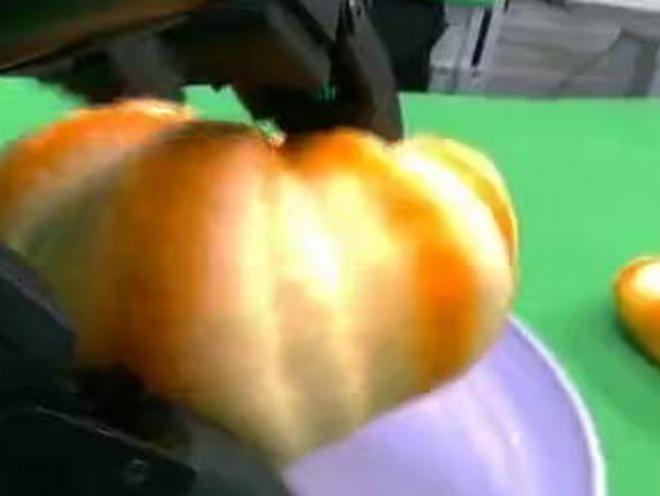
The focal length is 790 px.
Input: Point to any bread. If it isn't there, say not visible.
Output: (282, 262)
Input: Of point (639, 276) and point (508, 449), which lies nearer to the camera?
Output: Point (508, 449)
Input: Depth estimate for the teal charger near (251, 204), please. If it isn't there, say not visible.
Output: not visible
